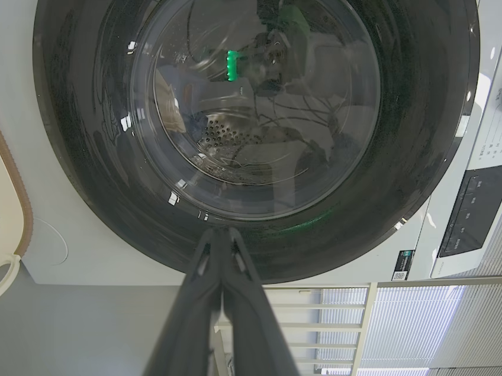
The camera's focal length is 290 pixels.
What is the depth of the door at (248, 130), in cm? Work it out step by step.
True size ≈ 44.0 cm
Opposite edges: (46, 130), (454, 130)
Size in the image = 454 - 46 = 408 px
Depth = focal length × true size / size in the image = 290 × 44.0 / 408 = 31.3 cm
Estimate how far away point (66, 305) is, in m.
0.66
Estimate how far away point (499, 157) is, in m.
0.34
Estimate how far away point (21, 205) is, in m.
0.39
